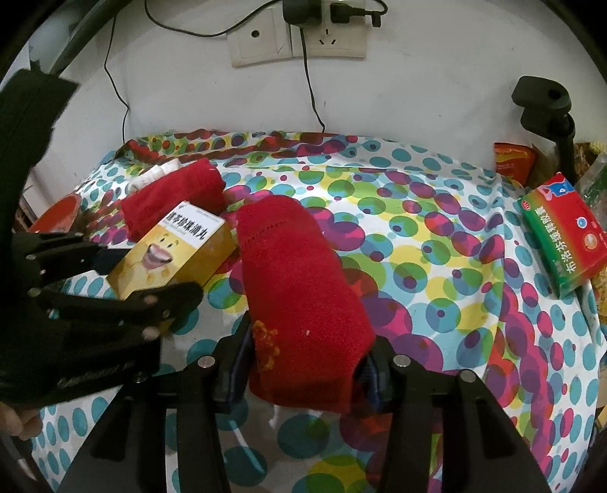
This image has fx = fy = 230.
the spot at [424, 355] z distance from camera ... 10.9 centimetres
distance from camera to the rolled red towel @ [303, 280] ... 9.1 centimetres
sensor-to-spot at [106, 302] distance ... 7.2 centimetres
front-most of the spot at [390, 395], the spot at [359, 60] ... the spot at [390, 395]
